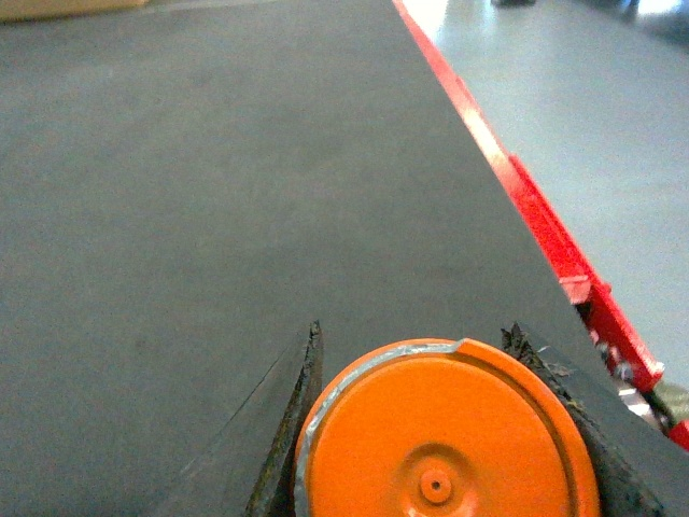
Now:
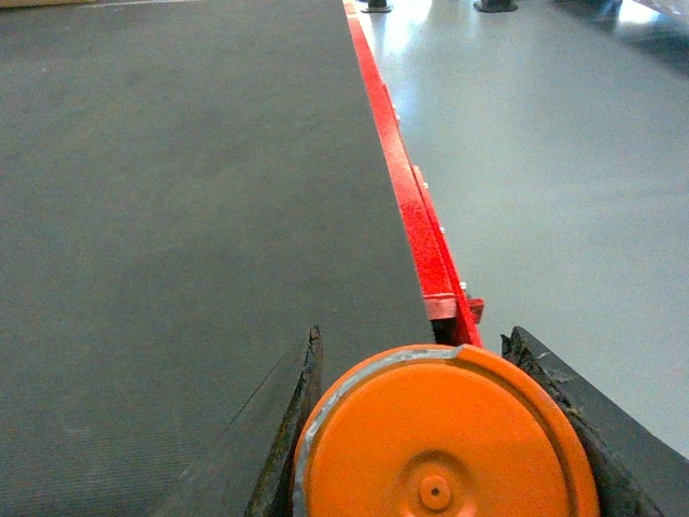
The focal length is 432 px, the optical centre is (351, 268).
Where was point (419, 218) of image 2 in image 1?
[531, 204]
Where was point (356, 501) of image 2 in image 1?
moved
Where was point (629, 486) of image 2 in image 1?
on the gripper
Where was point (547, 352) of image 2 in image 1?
on the gripper
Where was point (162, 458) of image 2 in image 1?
hidden
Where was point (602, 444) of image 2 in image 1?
on the gripper
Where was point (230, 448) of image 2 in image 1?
on the gripper
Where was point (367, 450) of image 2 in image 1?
moved
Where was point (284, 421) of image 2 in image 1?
on the gripper
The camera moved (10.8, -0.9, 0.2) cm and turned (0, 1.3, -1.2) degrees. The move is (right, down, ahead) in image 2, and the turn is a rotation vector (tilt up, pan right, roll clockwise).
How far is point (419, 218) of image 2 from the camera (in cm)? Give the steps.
Same point in image 1: (531, 204)
Lens distortion: small
With the camera's turn undone = (531, 204) rotated by (0, -1.3, 1.2) degrees = (521, 208)
Disparity in x = 521 - 419 = 102 px
Pixels from centre = 521 - 351 = 170 px
Depth = (focal length · move right - pixels from centre · move ahead) / disparity = (432 · 10.8 - 170 · 0.2) / 102 = (4665.6 - 34) / 102 = 4631.6 / 102 = 45.4 cm
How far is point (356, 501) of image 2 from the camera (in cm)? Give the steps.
Same point in image 1: it moved, so can't triangulate
Depth by eye ≈ 6.3 cm
